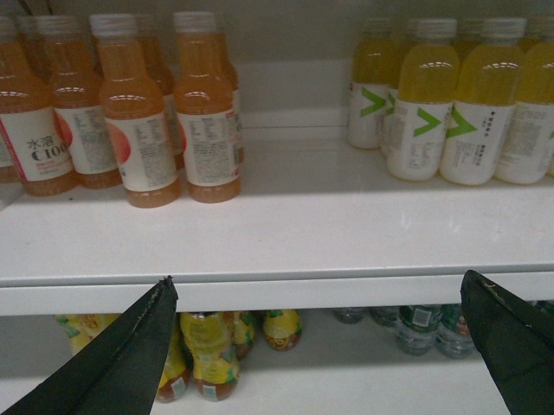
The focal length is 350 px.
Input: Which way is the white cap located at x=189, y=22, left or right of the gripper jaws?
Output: Left
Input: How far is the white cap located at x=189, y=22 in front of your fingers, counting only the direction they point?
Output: 30.2 cm
